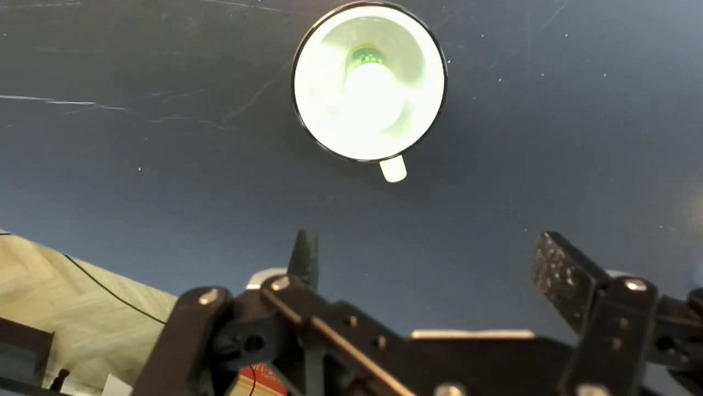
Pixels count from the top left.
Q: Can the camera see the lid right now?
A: no
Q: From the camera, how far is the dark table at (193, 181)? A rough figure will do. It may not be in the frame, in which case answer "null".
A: Maybe 37 cm.
